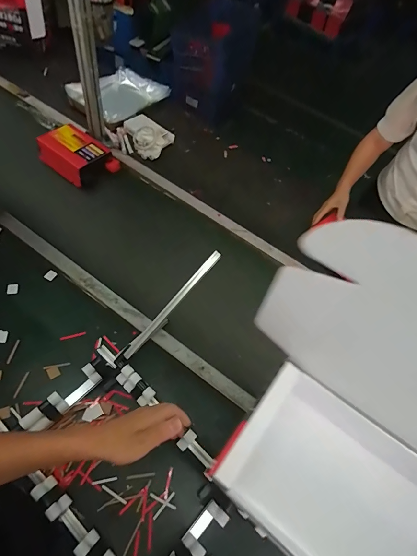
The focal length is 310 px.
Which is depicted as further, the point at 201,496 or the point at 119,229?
the point at 119,229

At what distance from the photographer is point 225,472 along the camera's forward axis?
37.9 cm

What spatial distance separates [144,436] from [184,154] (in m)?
1.01

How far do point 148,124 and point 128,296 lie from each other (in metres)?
0.65

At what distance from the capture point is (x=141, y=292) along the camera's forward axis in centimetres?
102.0

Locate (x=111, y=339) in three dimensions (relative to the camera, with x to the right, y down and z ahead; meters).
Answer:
(-0.246, 0.158, 0.768)

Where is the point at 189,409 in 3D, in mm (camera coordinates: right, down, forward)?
(-45, 310, 711)

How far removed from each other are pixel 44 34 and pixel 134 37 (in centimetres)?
118.0

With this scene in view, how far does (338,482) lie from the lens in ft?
1.47

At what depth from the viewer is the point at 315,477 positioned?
45.1 centimetres

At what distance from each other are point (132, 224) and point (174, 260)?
17.7 centimetres

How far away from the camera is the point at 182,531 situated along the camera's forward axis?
1.905 ft

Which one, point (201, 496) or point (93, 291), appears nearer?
point (201, 496)

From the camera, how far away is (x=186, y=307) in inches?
29.78

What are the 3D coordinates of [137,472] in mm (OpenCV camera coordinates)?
(-148, 407, 622)

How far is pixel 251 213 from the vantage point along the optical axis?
3.670ft

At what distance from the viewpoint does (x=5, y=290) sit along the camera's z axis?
782 mm

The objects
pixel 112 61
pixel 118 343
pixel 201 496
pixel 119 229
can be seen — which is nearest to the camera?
pixel 201 496

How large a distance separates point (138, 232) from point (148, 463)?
0.64 meters

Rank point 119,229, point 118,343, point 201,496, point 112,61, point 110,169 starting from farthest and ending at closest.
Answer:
point 112,61, point 110,169, point 119,229, point 118,343, point 201,496

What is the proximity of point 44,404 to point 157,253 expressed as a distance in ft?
1.83

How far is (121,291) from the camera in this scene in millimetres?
997
